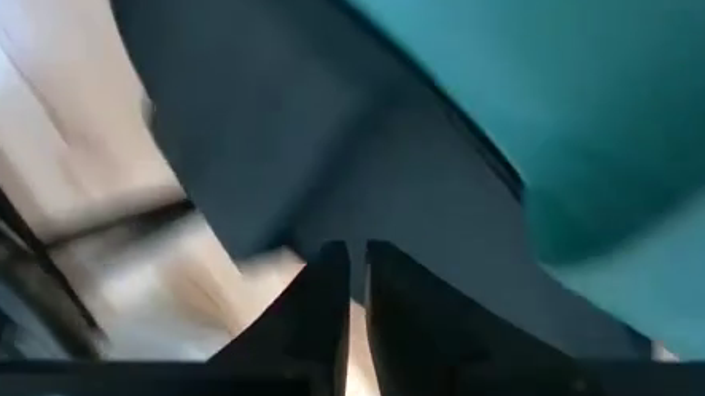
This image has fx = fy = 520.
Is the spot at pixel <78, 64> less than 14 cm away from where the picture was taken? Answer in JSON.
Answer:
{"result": false}
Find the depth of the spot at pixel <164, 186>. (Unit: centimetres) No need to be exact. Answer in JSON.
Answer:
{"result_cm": 26}
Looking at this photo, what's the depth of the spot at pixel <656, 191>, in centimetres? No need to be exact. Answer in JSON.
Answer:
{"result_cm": 14}
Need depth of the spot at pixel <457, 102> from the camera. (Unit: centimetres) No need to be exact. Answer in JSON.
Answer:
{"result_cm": 15}
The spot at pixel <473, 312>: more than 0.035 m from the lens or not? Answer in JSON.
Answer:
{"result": true}
